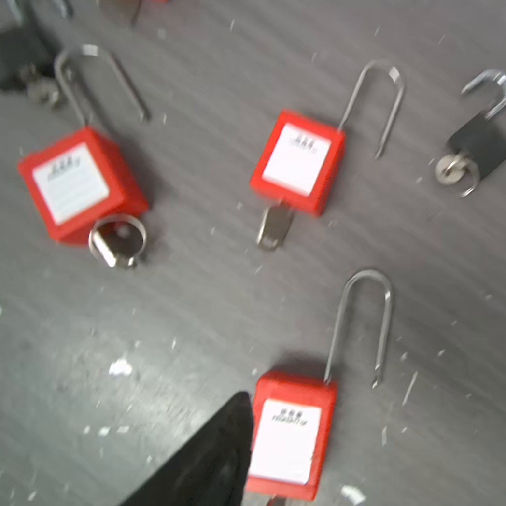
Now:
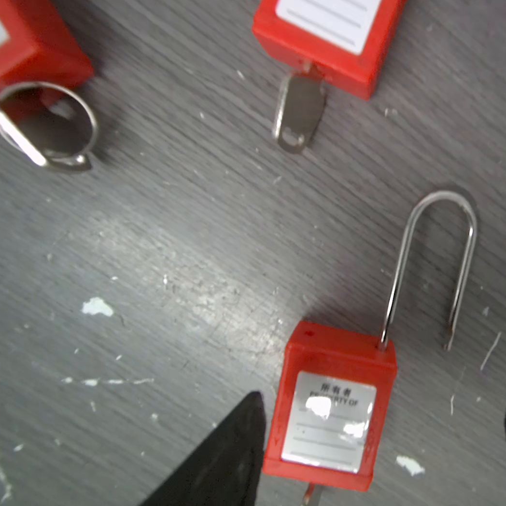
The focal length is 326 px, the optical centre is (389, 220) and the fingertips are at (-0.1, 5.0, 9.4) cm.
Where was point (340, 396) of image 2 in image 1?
[294, 418]
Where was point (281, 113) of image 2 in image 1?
[263, 228]
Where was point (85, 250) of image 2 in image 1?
[120, 324]
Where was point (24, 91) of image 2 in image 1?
[107, 223]
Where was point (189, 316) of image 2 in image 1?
[187, 371]
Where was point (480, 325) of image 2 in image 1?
[400, 367]
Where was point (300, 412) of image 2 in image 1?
[264, 433]
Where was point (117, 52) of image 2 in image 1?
[163, 197]
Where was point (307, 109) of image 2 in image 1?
[279, 225]
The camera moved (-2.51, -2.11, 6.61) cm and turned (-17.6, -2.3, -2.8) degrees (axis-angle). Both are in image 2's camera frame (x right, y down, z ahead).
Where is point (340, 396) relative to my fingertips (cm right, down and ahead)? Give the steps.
Match in image 1: (294, 418)
Lens distortion: small
With the camera's turn undone = (294, 418) rotated by (17.6, 2.3, 2.8) degrees = (312, 294)
Shift in y = 294 - 396 = -102 px
Pixels from centre = 294 - 220 = 74 px
Depth = (focal length · move down - pixels from centre · move ahead) / shift = (326 · (-2.11) - 74 · 6.61) / (-102) = (-687.86 - 489.14) / (-102) = -1177 / (-102) = 11.5 cm
Right of the camera ≈ -1.7 cm
Down from the camera ≈ 5.8 cm
From the fingertips = (right, down, depth) - fingertips = (-1.7, 5.8, 11.5) - (-0.1, 5.0, 9.4) = (-1.6, 0.8, 2.1) cm
Would closing now pinch that exact spot? no
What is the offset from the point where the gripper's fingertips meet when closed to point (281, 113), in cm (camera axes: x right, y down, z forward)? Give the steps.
Match in image 1: (263, 228)
Lens distortion: small
With the camera's turn undone = (263, 228) rotated by (17.6, 2.3, 2.8) degrees = (275, 120)
Shift in y = 120 - 113 = 7 px, too small to triangulate
Estimated depth ≈ 9.9 cm
Right of the camera ≈ -3.3 cm
Down from the camera ≈ -3.0 cm
From the fingertips = (right, down, depth) - fingertips = (-3.3, -3.0, 9.9) - (-0.1, 5.0, 9.4) = (-3.2, -8.0, 0.5) cm
Would closing now pinch that exact spot? no
